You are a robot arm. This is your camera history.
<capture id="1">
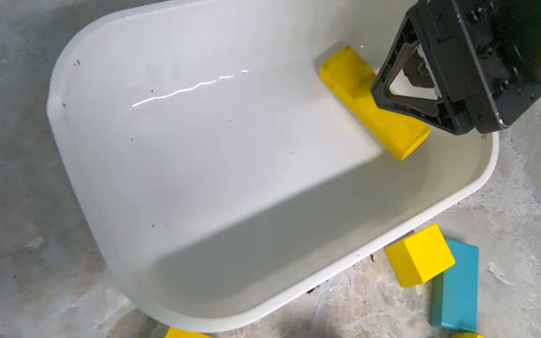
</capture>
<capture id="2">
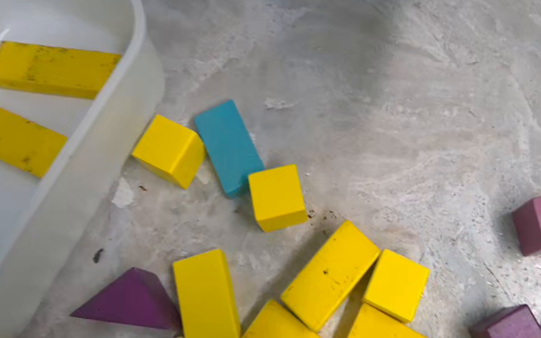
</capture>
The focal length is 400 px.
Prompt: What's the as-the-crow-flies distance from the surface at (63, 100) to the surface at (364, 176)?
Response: Approx. 0.22 meters.

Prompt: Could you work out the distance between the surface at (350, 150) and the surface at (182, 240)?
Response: Approx. 0.13 meters.

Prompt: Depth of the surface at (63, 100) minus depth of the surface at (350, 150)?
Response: Approx. 0.05 meters.

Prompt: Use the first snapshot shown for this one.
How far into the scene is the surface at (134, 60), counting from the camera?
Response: Approx. 0.25 meters.

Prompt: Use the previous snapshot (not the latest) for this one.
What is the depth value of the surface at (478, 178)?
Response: Approx. 0.23 meters.

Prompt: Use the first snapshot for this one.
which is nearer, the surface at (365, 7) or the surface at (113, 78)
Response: The surface at (113, 78).

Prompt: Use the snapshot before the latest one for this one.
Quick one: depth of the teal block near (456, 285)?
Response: Approx. 0.26 meters.

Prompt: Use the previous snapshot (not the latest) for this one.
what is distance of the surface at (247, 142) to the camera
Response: Approx. 0.28 meters.

